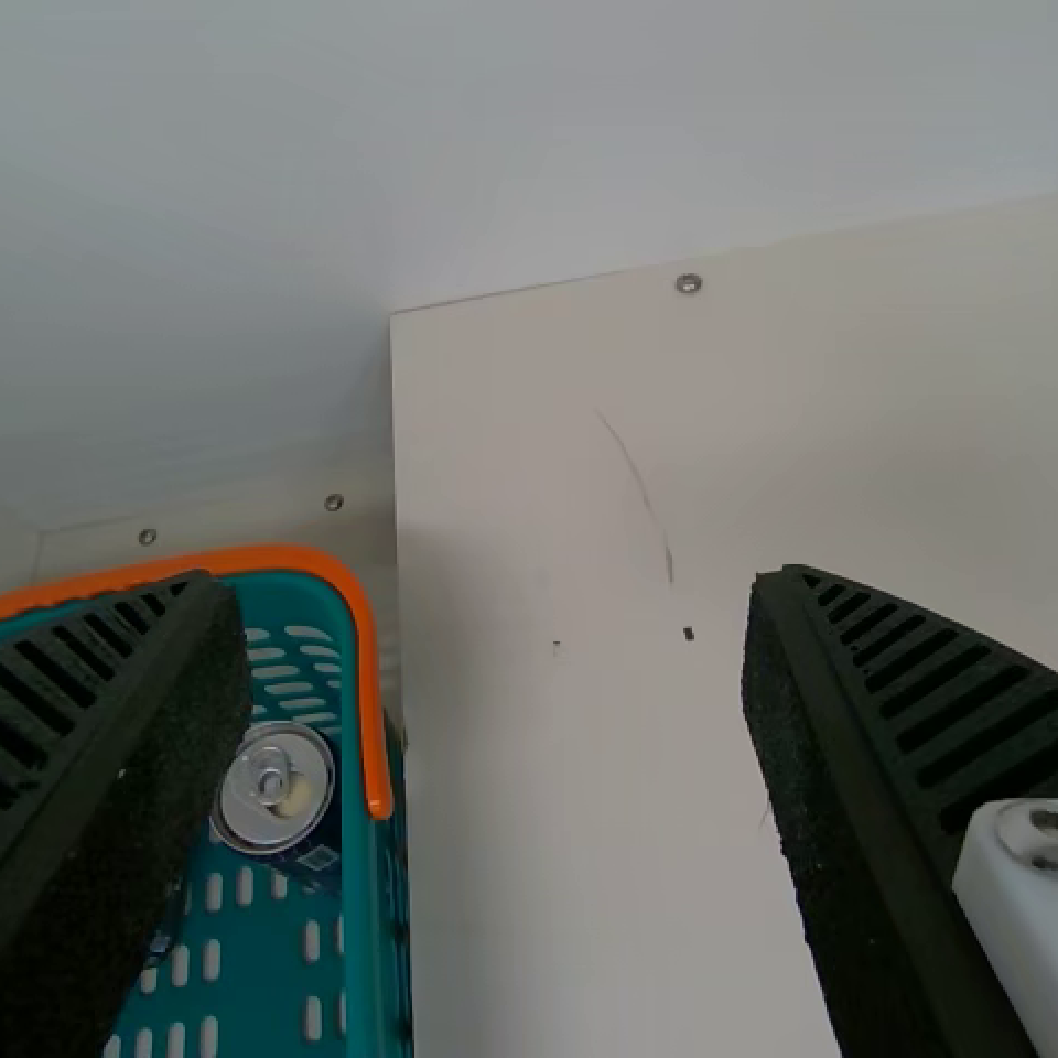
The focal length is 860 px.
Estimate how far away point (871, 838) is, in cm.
7.6
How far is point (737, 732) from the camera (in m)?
0.350
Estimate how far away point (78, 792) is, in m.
0.076
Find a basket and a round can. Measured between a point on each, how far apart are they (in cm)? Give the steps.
Basket: pixel (276, 970), depth ≈ 45.2 cm
Round can: pixel (276, 814), depth ≈ 34.2 cm
Gap across the image ≈ 12.7 cm
Depth gap = 45.2 - 34.2 = 11.0 cm
Straight-line distance = √(gap across the image² + depth gap²) = √(12.7² + 11.0²) = 16.8 cm
